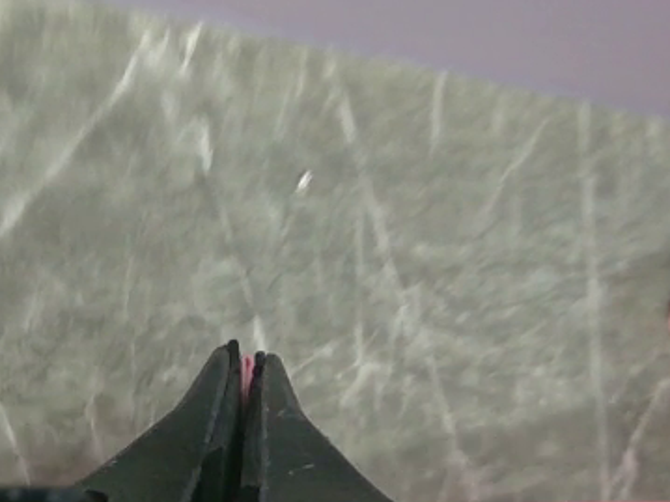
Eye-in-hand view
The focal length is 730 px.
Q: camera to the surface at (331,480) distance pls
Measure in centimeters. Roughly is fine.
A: 8
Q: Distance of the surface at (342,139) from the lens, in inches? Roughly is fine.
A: 17
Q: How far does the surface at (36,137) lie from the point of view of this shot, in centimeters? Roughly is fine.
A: 33
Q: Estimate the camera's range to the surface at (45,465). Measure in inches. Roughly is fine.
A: 11
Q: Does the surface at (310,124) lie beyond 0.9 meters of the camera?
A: No.
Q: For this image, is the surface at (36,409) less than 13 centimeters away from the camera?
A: No.
